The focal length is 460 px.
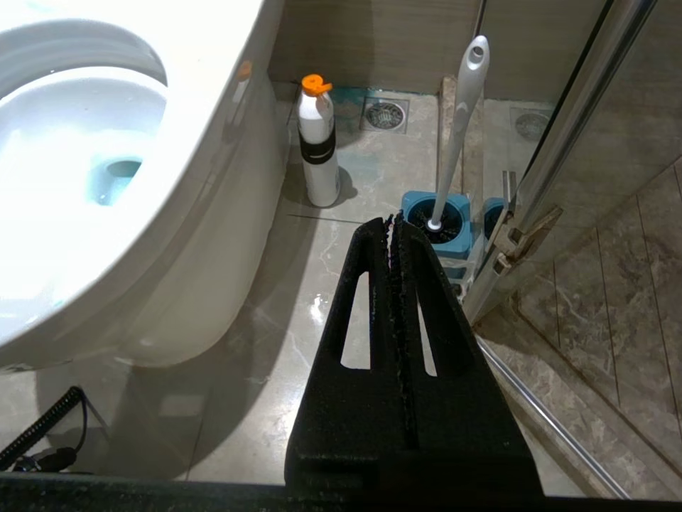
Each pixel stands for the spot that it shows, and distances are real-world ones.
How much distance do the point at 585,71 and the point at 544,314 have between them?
0.524m

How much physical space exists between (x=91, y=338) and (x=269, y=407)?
0.338 metres

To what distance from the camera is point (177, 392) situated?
72.5cm

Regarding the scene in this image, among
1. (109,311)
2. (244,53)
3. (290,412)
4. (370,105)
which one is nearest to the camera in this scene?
(109,311)

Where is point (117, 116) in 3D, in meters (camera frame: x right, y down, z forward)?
(-0.300, -0.187, 0.617)

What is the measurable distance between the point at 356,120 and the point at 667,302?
673 mm

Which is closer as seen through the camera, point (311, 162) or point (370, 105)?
point (311, 162)

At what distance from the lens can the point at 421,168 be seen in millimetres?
926

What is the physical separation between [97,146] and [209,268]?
22.7 centimetres

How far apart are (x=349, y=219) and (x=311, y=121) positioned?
22.4cm

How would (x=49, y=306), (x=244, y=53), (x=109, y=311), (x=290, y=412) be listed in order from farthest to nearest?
1. (x=290, y=412)
2. (x=244, y=53)
3. (x=109, y=311)
4. (x=49, y=306)

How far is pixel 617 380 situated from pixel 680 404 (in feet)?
0.307

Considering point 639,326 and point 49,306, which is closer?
point 49,306

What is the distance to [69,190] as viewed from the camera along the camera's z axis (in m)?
0.616

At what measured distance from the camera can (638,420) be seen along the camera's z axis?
26.32 inches

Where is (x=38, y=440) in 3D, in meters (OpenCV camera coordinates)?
(-0.463, 0.283, 0.698)

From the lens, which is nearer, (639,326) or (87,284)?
(87,284)

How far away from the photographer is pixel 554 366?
0.686m

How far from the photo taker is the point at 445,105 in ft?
3.081

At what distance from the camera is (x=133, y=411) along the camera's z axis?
714mm

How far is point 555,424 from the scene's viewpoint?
0.636m

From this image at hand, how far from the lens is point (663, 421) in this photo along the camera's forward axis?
668 millimetres

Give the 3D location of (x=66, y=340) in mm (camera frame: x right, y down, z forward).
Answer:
(-241, 75, 401)
